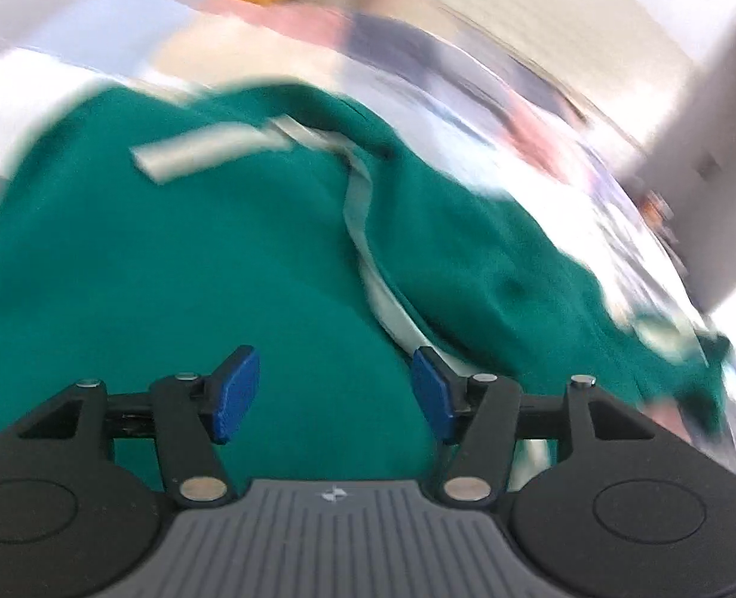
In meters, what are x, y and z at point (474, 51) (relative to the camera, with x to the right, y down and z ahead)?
(0.240, -0.525, 0.850)

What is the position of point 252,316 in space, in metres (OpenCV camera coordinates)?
(-0.063, 0.010, 0.244)

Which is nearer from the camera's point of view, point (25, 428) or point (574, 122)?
point (25, 428)

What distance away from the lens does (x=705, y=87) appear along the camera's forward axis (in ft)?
3.497

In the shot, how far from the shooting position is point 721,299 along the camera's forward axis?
1221 mm

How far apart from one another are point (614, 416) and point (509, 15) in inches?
44.45

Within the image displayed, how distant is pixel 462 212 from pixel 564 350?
0.175 metres

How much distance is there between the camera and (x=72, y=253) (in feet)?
0.627

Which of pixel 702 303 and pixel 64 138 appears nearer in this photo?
pixel 64 138

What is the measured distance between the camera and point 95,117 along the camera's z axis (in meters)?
0.212

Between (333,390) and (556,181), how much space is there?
746 millimetres

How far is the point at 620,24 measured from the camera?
36.41 inches

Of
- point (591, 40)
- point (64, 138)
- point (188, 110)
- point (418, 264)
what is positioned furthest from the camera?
point (591, 40)

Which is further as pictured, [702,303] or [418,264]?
[702,303]

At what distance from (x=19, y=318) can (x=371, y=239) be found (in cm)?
25.9

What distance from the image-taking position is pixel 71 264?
0.190 meters

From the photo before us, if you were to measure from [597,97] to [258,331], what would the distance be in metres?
1.238

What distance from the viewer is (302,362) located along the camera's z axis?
249 mm

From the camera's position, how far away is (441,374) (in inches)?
4.76

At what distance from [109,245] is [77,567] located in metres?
0.201

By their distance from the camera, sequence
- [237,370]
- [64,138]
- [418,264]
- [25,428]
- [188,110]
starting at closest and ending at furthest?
[25,428] < [237,370] < [64,138] < [188,110] < [418,264]

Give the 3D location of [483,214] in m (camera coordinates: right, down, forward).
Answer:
(0.112, -0.079, 0.420)

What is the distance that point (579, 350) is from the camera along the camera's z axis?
313 mm
